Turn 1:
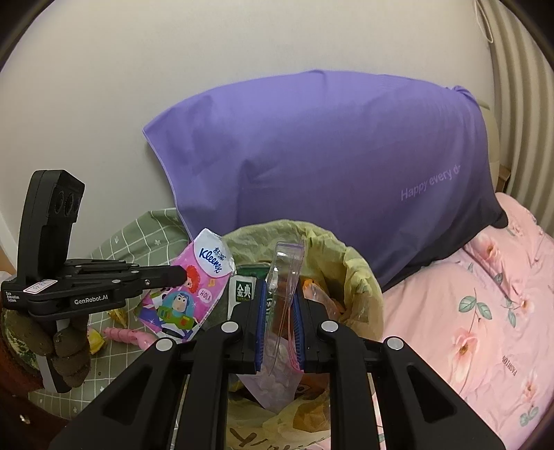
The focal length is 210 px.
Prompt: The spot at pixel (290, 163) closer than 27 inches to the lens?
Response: yep

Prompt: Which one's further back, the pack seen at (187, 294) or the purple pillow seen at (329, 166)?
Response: purple pillow

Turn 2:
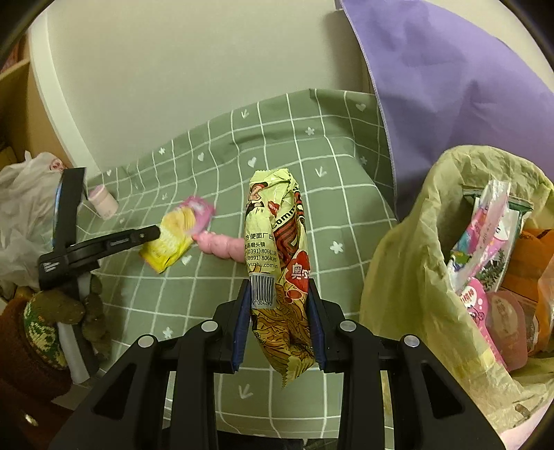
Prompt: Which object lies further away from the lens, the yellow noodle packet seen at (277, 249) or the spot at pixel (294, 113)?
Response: spot at pixel (294, 113)

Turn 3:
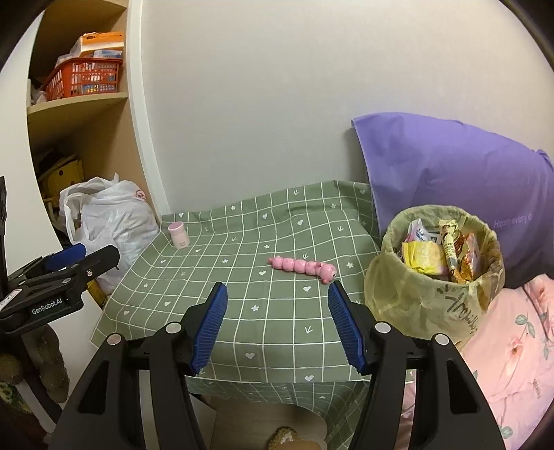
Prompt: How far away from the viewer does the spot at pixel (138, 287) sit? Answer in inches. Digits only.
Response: 17

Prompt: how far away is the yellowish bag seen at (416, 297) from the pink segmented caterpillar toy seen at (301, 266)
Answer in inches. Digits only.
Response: 9

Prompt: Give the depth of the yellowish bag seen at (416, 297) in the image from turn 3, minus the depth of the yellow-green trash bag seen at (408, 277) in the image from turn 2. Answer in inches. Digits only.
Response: 4

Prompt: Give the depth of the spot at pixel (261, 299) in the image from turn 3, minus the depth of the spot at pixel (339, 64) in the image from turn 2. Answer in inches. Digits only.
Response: 5

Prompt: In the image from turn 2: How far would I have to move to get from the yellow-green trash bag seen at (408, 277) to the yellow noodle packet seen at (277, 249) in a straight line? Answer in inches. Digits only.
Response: 4

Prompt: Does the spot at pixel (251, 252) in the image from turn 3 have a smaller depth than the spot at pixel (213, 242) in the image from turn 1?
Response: nope

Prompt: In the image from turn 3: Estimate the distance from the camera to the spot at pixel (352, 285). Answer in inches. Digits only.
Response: 15

